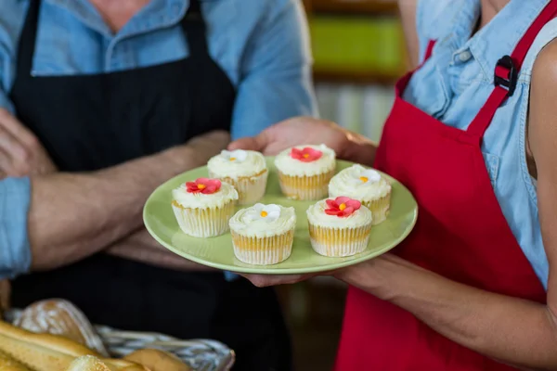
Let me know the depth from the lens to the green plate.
1.129 metres
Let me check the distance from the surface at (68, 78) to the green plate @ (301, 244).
0.400 metres
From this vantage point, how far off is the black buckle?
1.053 metres
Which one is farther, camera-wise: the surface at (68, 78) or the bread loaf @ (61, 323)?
The surface at (68, 78)
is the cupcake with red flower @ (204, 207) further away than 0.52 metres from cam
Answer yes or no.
Yes
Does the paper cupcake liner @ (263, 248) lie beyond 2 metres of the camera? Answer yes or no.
No
